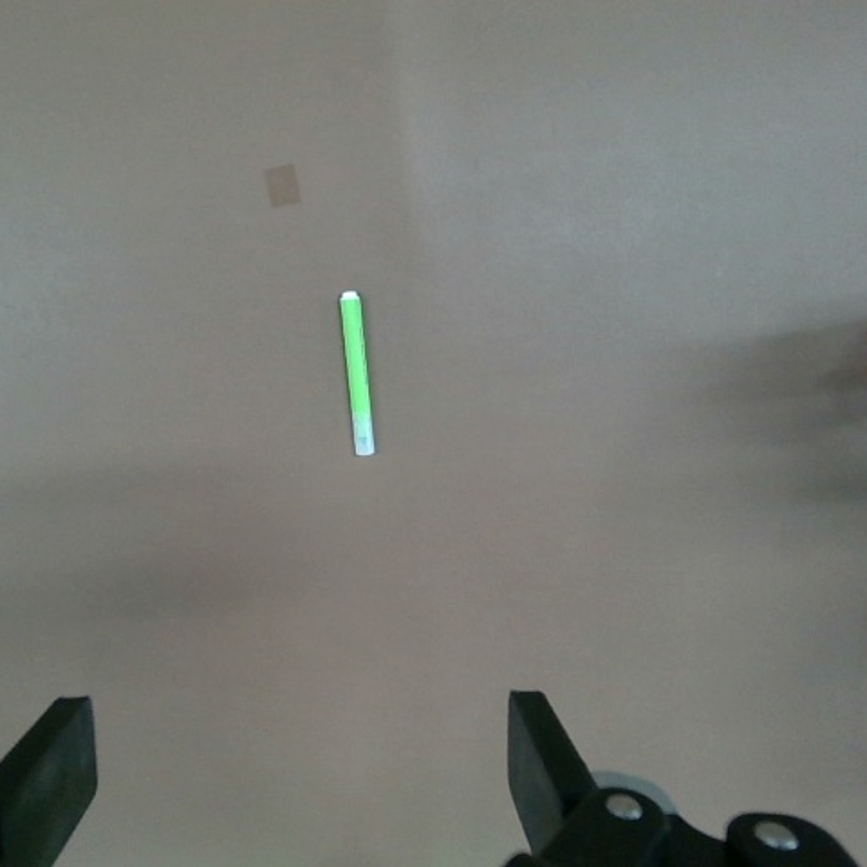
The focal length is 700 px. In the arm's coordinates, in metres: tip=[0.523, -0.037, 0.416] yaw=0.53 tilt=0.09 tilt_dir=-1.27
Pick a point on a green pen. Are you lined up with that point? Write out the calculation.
Green pen: at (358, 376)
Spot straight below the gripper: (347, 424)
Error right in the image ≈ 0.010 m
Error up in the image ≈ 0.041 m
Image right, in the arm's axes = (cos(yaw), sin(yaw)) = (cos(0.53), sin(0.53)) = (0.863, 0.506)
Image up, in the arm's axes = (-sin(yaw), cos(yaw)) = (-0.506, 0.863)
Move = error right × image right + error up × image up = 0.010 × (0.863, 0.506) + 0.041 × (-0.506, 0.863) = (-0.012, 0.040) m
New position = tip + move = (0.523, -0.037) + (-0.012, 0.040) = (0.511, 0.003) m
Distance to move = √((-0.012)² + 0.040²) = 0.042 m
Lined up (within 0.02 m)? 0.042 ≥ 0.02, so no
